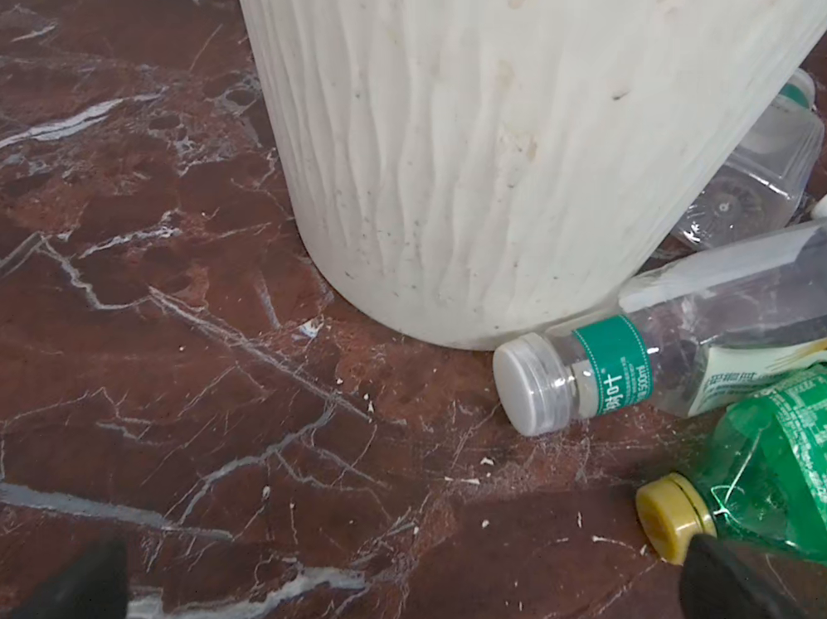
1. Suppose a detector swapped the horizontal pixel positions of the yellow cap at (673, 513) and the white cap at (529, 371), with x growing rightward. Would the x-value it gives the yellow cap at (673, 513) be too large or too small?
Too small
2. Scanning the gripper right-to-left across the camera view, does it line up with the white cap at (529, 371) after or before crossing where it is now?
Before
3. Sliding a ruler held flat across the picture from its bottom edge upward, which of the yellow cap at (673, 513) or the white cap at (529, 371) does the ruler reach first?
The yellow cap
